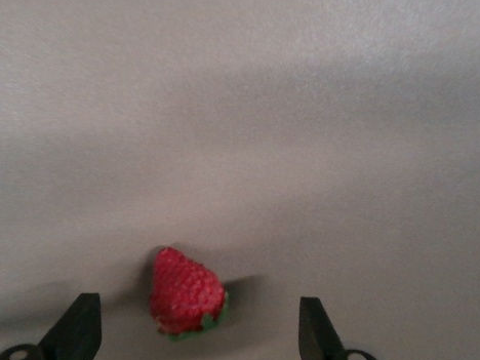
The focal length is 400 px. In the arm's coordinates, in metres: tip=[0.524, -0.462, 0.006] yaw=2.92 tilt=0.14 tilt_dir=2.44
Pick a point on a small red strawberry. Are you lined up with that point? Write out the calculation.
Small red strawberry: at (188, 296)
Where the gripper would land: (199, 323)
Error right in the picture ≈ -0.004 m
Error up in the picture ≈ 0.020 m
Picture right, in the arm's axes = (cos(yaw), sin(yaw)) = (cos(2.92), sin(2.92)) = (-0.976, 0.220)
Picture up, in the arm's axes = (-sin(yaw), cos(yaw)) = (-0.220, -0.976)
Move = error right × picture right + error up × picture up = -0.004 × (-0.976, 0.220) + 0.020 × (-0.220, -0.976) = (0.000, -0.020) m
Target = tip + move = (0.524, -0.462) + (0.000, -0.020) = (0.524, -0.482) m
Distance to move = √(0.000² + (-0.020)²) = 0.02000 m
Lined up (within 0.02 m)? 0.02000 ≥ 0.02, so no
